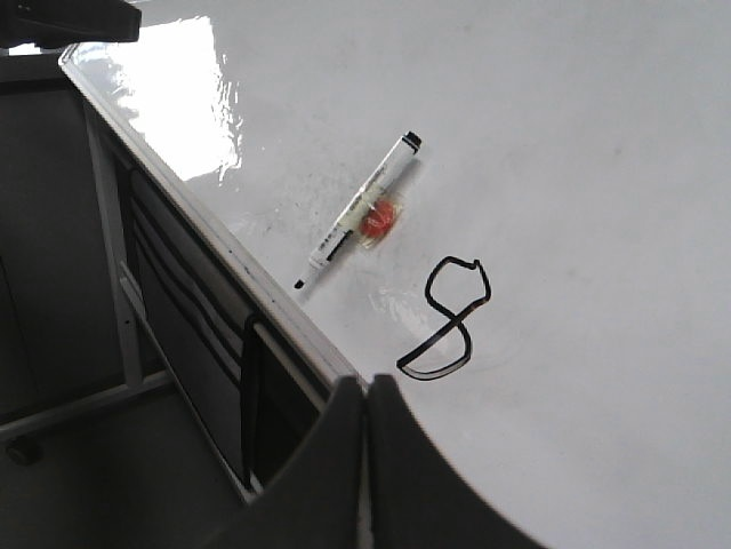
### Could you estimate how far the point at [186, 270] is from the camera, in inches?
27.7

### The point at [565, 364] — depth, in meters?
0.300

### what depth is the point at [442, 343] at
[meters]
0.346

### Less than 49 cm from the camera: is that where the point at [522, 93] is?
Yes.

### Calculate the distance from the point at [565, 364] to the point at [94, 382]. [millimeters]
1202

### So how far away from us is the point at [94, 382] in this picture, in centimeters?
124.5

